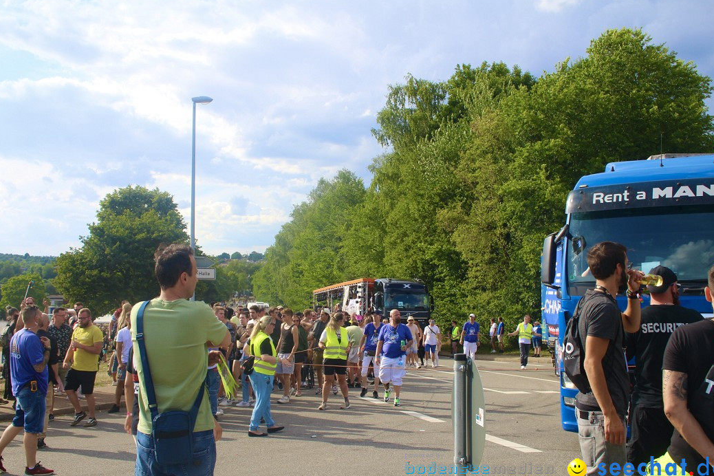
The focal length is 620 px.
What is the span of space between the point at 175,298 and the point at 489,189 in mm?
29933

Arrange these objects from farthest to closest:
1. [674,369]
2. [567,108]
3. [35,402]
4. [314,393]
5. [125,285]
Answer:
[125,285] → [567,108] → [314,393] → [35,402] → [674,369]

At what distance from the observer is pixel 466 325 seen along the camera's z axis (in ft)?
71.1

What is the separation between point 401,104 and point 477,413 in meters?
40.8

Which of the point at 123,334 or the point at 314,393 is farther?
the point at 314,393

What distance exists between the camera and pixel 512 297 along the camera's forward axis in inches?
1212

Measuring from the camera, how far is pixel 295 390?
14.9 meters

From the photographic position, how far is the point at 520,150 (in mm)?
28667

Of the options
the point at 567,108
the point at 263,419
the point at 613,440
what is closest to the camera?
the point at 613,440

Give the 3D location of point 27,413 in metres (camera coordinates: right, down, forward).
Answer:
(-3.64, 1.94, 6.82)

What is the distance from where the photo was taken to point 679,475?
288 cm

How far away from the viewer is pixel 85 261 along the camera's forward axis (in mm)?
43485

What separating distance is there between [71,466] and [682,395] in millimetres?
6727

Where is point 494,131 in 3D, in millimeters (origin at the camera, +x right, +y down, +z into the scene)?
(6987, -5411, 31559)

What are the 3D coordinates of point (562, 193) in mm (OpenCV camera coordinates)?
(8859, -1914, 26743)

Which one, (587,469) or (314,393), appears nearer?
(587,469)

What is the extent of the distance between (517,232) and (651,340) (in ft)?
85.3

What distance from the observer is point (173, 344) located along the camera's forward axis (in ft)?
10.9

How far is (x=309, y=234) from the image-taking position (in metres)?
59.9

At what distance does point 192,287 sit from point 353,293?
105ft

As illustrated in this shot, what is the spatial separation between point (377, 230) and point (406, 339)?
3159 cm

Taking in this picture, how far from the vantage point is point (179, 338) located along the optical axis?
131 inches

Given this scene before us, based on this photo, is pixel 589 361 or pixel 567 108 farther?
pixel 567 108
